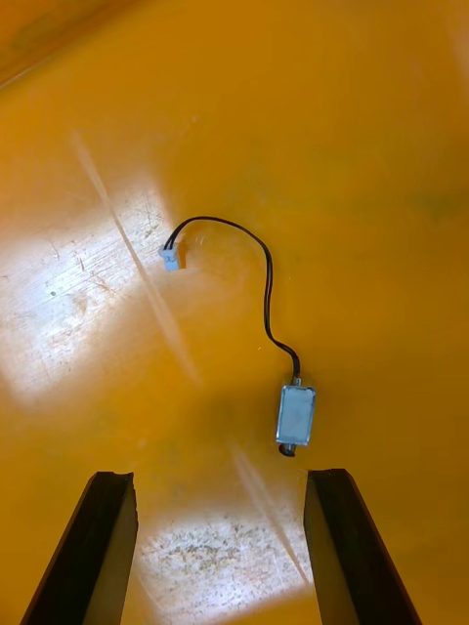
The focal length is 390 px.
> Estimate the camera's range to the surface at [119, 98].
approximately 124 millimeters
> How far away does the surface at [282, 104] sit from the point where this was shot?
approximately 120 millimeters
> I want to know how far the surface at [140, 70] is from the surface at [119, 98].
approximately 11 millimeters
